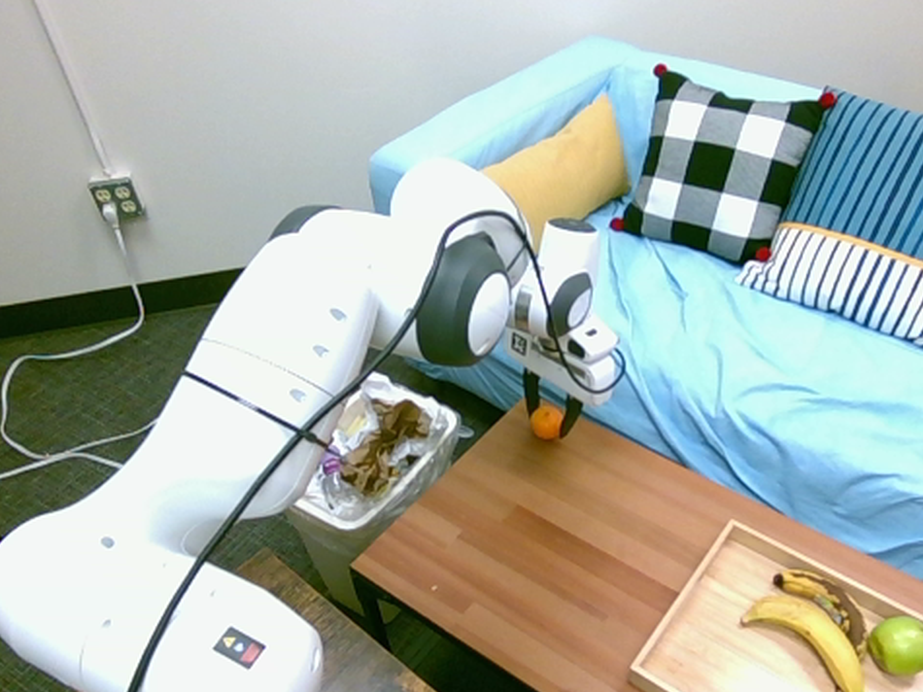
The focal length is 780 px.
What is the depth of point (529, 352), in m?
1.21
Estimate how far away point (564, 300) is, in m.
0.99
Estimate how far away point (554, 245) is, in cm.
102.7
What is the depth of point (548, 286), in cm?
99.7
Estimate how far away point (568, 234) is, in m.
1.03
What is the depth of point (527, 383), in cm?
126.2
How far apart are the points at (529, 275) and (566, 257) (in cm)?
25.4
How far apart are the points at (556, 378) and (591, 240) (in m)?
0.23
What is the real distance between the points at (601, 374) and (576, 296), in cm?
16.1
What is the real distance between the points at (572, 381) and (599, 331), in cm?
8.8
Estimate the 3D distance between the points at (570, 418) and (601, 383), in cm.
10.9
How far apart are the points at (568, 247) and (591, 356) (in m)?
0.16
